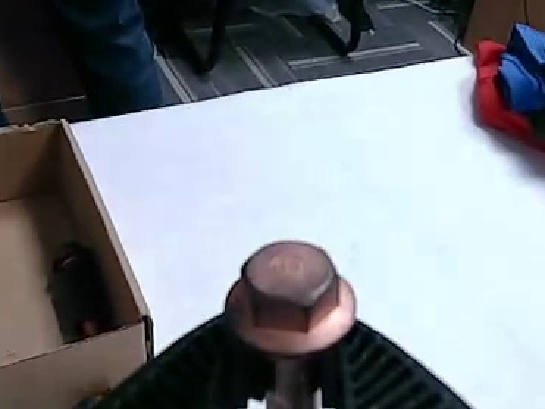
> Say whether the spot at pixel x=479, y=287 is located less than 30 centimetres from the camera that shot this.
no
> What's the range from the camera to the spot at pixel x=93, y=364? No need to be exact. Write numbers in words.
thirty centimetres
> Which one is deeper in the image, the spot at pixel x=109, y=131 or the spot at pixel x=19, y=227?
the spot at pixel x=109, y=131
